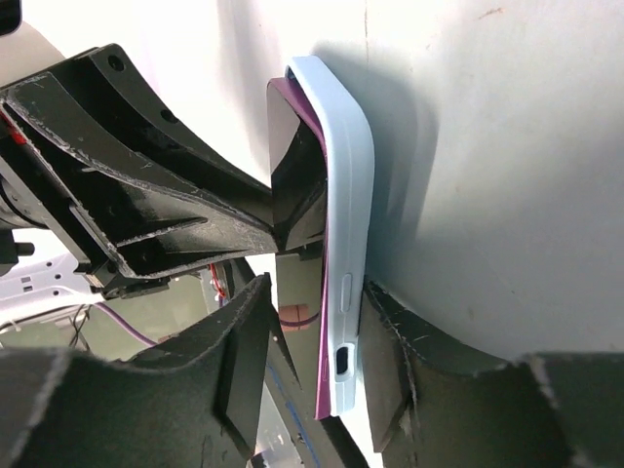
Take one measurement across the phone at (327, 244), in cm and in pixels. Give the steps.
True span: about 15.0 cm
Endpoints: (316, 56), (337, 415)
Apparent span = sqrt((337 - 316)^2 + (415 - 56)^2) = 360 px
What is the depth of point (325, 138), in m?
0.110
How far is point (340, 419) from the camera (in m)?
0.254
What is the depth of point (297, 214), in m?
0.153
